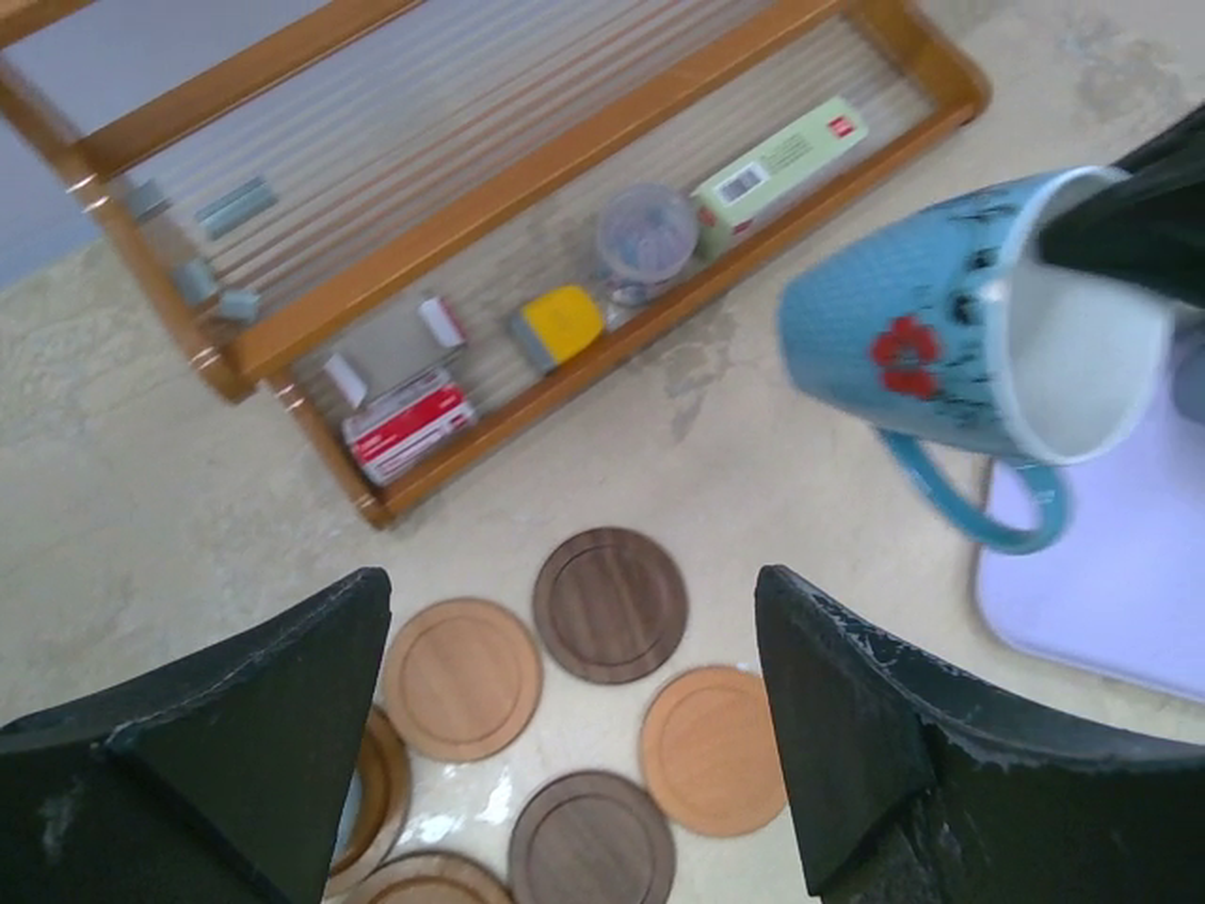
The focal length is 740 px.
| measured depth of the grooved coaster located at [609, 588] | 42.9 cm |
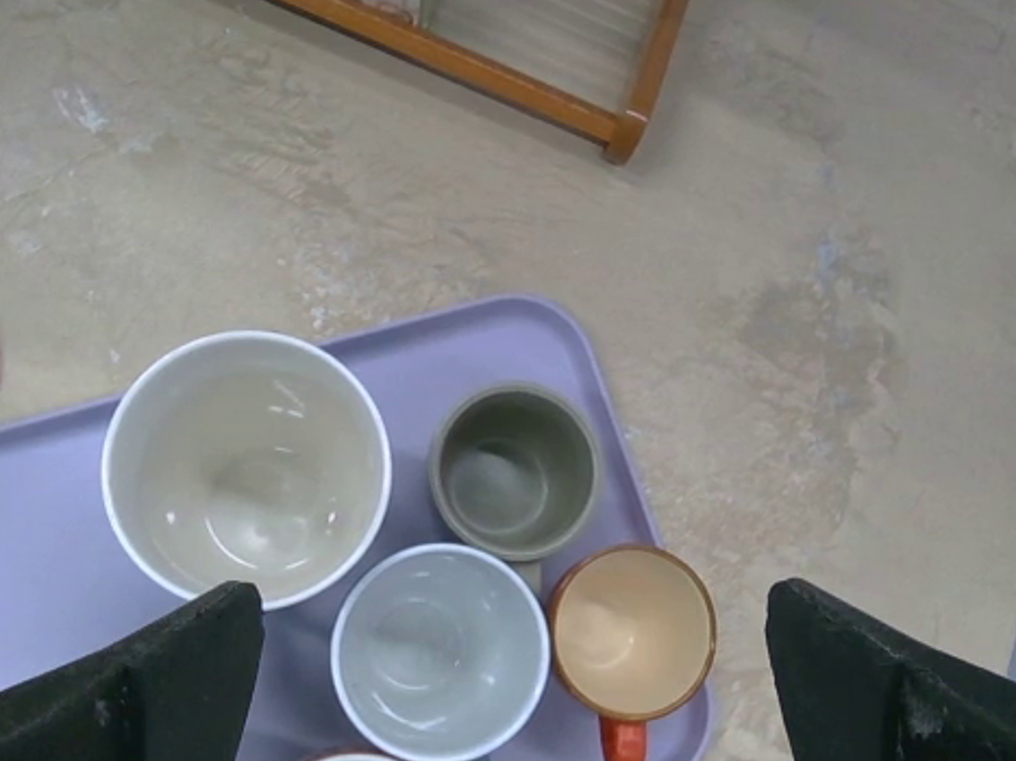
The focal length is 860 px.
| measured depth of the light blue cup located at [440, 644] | 34.6 cm |
